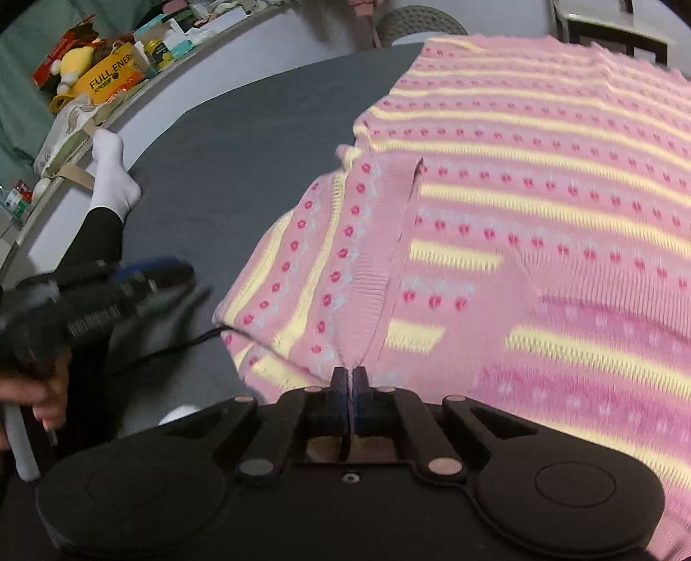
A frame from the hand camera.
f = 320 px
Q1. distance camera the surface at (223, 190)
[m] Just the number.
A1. 0.330

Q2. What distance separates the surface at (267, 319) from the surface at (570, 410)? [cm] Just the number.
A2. 17.6

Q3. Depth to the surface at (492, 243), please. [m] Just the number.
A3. 0.172

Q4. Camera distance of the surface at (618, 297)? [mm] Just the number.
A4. 128

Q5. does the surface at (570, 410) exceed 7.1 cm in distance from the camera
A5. Yes.

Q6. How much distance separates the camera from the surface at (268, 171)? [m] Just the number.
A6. 0.309

